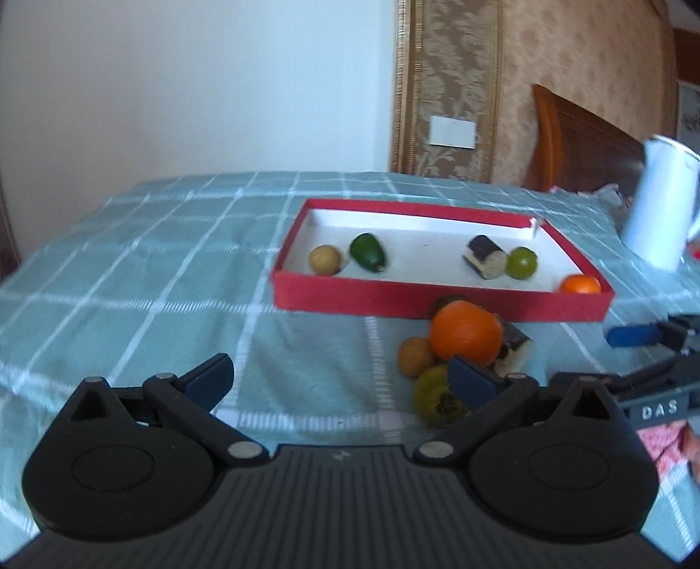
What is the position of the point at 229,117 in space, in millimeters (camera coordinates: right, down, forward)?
(-298, -427, 763)

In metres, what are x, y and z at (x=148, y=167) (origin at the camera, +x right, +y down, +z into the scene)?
(-0.528, -0.299, 0.746)

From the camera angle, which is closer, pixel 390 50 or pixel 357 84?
pixel 390 50

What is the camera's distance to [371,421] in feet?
0.54

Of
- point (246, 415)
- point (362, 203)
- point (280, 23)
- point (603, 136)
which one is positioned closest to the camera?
point (246, 415)

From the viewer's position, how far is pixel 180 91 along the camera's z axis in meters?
0.68

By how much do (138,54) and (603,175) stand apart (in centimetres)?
191.9

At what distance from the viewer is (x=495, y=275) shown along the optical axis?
0.30 metres

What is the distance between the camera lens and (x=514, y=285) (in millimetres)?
296

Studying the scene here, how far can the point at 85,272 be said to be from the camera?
0.929 ft

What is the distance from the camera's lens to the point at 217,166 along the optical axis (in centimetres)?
81.7

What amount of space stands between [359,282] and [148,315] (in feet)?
0.57

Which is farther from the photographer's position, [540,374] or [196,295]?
[196,295]

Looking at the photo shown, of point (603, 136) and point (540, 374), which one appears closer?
point (540, 374)

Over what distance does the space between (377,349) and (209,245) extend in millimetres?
233

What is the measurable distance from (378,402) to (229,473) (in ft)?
0.45

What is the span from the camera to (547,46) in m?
0.87

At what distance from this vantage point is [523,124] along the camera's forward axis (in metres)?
1.01

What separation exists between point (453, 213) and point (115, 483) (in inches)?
16.23

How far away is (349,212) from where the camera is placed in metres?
0.40

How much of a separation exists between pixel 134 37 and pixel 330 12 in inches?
21.48

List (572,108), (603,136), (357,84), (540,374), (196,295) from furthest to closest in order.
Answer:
(603,136)
(572,108)
(357,84)
(196,295)
(540,374)

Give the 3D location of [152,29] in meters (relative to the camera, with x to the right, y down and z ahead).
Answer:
(-0.496, -0.654, 0.560)
